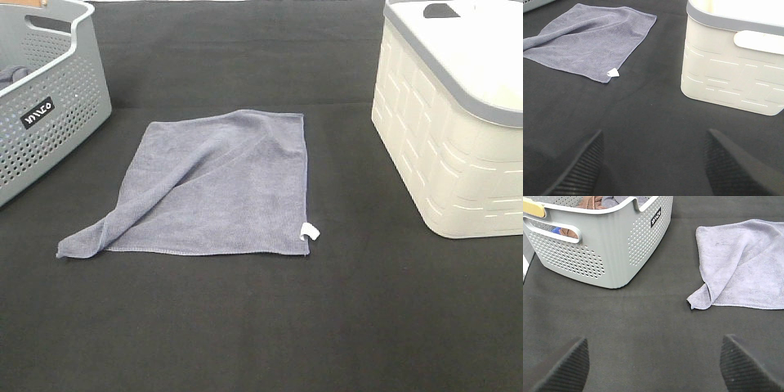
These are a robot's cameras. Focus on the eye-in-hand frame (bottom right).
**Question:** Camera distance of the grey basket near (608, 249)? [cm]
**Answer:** 39.6

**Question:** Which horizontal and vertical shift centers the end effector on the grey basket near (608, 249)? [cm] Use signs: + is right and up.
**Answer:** -7.8, 0.5

